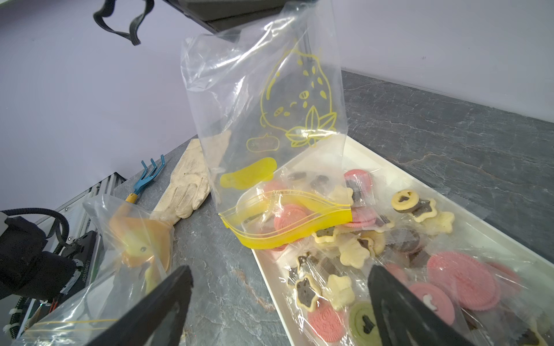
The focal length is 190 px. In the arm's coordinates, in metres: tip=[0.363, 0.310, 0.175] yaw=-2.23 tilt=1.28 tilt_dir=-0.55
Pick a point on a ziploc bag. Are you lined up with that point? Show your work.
Ziploc bag: pixel (137, 238)
Spot straight below the gripper: (325, 329)
Error right in the picture ≈ -0.264 m
Error up in the picture ≈ 0.107 m
Picture right, in the arm's axes = (cos(yaw), sin(yaw)) = (cos(-2.23), sin(-2.23)) = (-0.612, -0.790)
Picture up, in the arm's axes = (-sin(yaw), cos(yaw)) = (0.790, -0.612)
Move = error right × picture right + error up × picture up = -0.264 × (-0.612, -0.790) + 0.107 × (0.790, -0.612) = (0.246, 0.143) m
New position = tip + move = (0.363, 0.310) + (0.246, 0.143) = (0.609, 0.453) m
Length of the move = √(0.246² + 0.143²) = 0.285 m
Lined up (within 0.02 m)? 0.285 ≥ 0.02, so no
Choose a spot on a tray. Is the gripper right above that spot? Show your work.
Tray: pixel (477, 232)
Spot straight below the gripper: (325, 329)
Error right in the picture ≈ 0.167 m
Error up in the picture ≈ 0.067 m
Picture right, in the arm's axes = (cos(yaw), sin(yaw)) = (cos(-2.23), sin(-2.23)) = (-0.612, -0.790)
Picture up, in the arm's axes = (-sin(yaw), cos(yaw)) = (0.790, -0.612)
Move = error right × picture right + error up × picture up = 0.167 × (-0.612, -0.790) + 0.067 × (0.790, -0.612) = (-0.049, -0.173) m
New position = tip + move = (0.363, 0.310) + (-0.049, -0.173) = (0.314, 0.137) m
Length of the move = √((-0.049)² + (-0.173)²) = 0.180 m
Lined up (within 0.02 m)? 0.180 ≥ 0.02, so no
